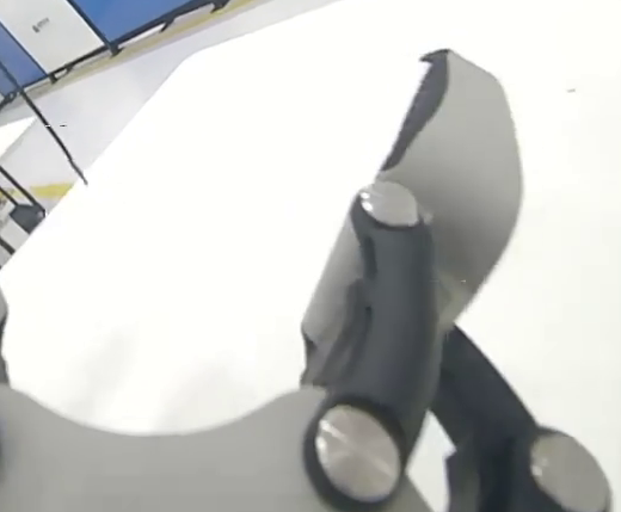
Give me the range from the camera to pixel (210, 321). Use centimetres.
I'd estimate 37.1 centimetres.
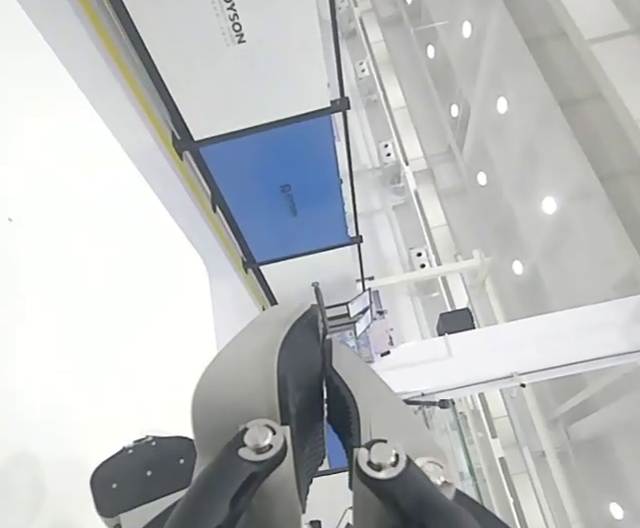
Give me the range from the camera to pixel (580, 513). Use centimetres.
I'd estimate 432.8 centimetres.
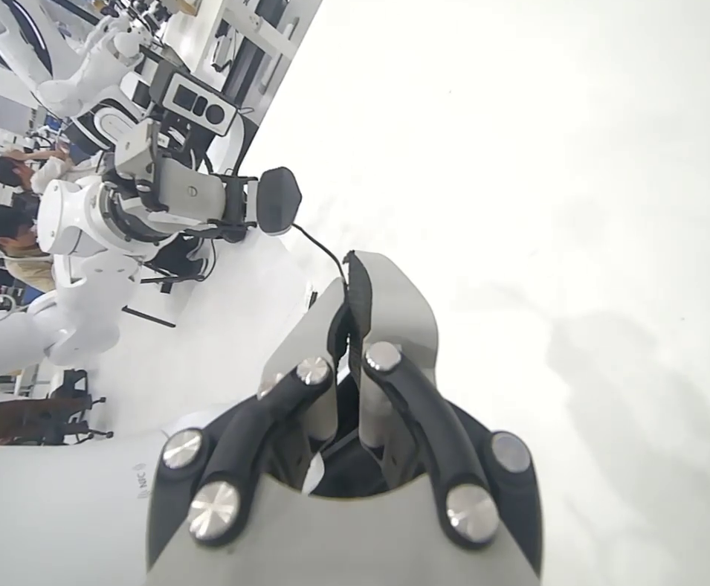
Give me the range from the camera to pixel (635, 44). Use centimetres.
I'd estimate 23.5 centimetres.
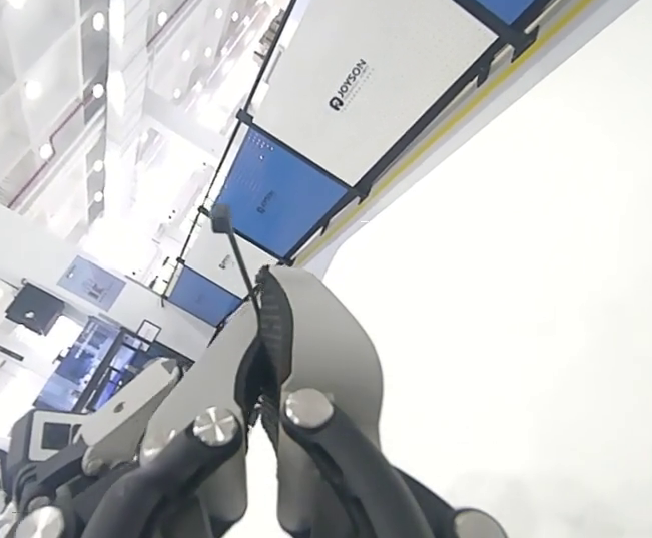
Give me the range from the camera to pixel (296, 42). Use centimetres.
I'd estimate 262.6 centimetres.
